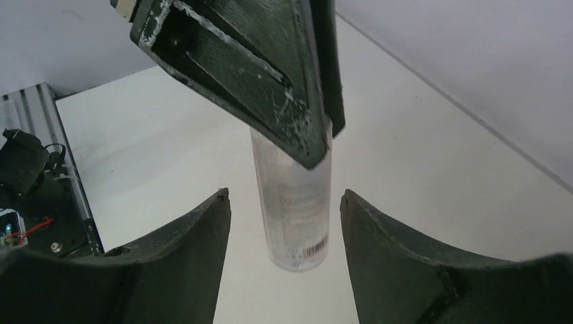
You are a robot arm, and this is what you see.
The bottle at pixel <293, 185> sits 0.9 cm from the gripper's fingertips.
